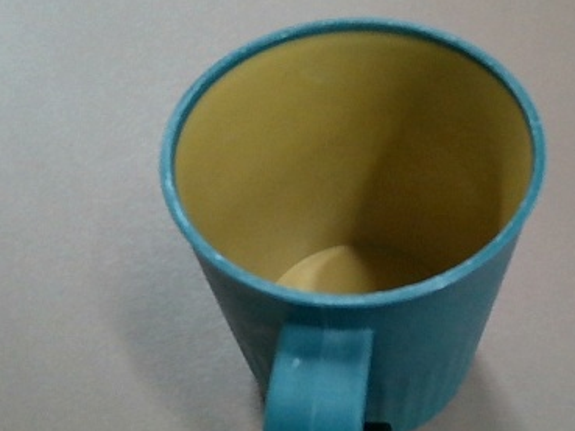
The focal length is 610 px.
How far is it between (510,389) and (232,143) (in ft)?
0.403

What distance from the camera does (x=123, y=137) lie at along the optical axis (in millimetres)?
284

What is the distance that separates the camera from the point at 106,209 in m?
0.260

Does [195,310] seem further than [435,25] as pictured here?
No

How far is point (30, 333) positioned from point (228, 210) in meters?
0.106

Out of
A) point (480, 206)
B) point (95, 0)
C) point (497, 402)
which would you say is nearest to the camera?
point (480, 206)

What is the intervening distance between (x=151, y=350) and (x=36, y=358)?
0.040m

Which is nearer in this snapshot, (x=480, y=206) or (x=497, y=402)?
(x=480, y=206)

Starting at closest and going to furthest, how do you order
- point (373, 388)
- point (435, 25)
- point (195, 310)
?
point (373, 388)
point (195, 310)
point (435, 25)

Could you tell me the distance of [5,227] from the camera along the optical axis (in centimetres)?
25.9

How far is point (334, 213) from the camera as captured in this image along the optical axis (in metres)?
0.205

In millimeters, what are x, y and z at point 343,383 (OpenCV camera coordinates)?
(10, 31, 108)

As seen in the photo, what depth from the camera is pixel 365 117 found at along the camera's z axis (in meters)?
0.170

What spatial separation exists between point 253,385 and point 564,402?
0.347 ft

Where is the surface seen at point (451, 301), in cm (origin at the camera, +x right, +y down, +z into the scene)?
(3.1, 1.6, 11.2)

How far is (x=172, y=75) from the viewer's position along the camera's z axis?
30.8cm

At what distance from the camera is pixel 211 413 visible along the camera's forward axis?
202 millimetres

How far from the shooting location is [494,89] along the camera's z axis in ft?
0.452

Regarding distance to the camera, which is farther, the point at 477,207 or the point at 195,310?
the point at 195,310

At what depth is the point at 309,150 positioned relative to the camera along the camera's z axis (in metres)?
0.179

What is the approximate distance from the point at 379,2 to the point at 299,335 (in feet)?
0.861

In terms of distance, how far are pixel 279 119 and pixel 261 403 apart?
9.6cm

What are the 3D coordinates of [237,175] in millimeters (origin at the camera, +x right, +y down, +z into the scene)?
(-13, -11, 167)
